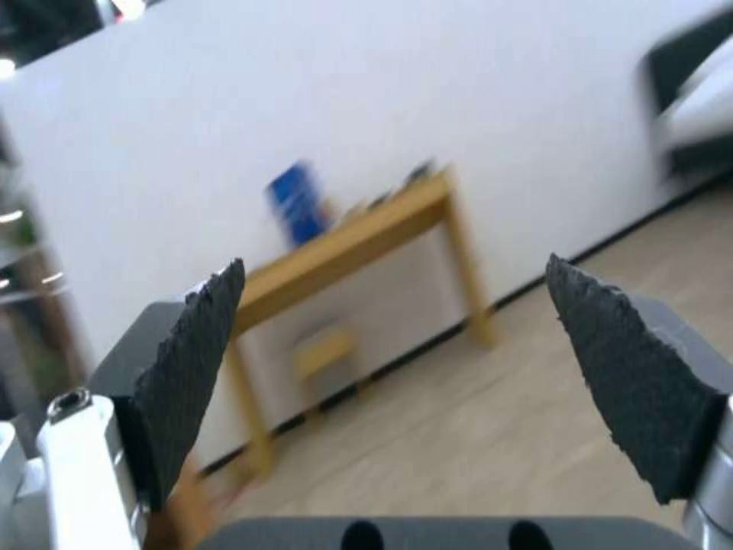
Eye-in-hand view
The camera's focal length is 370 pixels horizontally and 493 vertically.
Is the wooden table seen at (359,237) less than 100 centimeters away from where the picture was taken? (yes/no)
no

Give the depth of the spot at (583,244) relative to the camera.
about 243 centimeters

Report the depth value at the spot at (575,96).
about 240 centimeters

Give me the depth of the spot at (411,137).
about 232 centimeters

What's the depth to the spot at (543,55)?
about 238 centimeters

